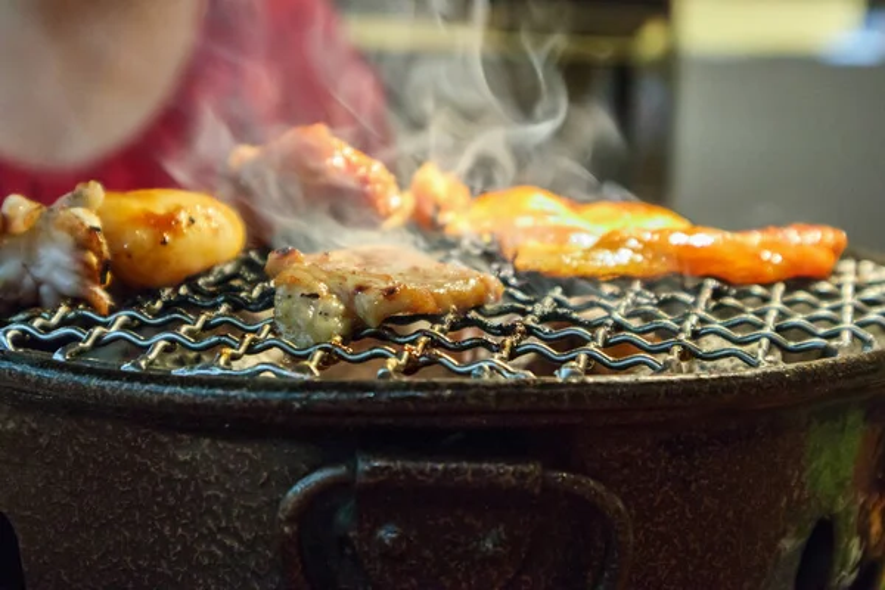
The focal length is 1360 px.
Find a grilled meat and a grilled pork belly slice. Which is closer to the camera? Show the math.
Grilled meat: at (640, 241), depth ≈ 42.3 cm
Grilled pork belly slice: at (368, 291), depth ≈ 35.3 cm
Depths: 35.3 < 42.3
Answer: grilled pork belly slice
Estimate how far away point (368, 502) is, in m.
0.321
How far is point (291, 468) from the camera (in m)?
0.328
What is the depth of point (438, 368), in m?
0.340
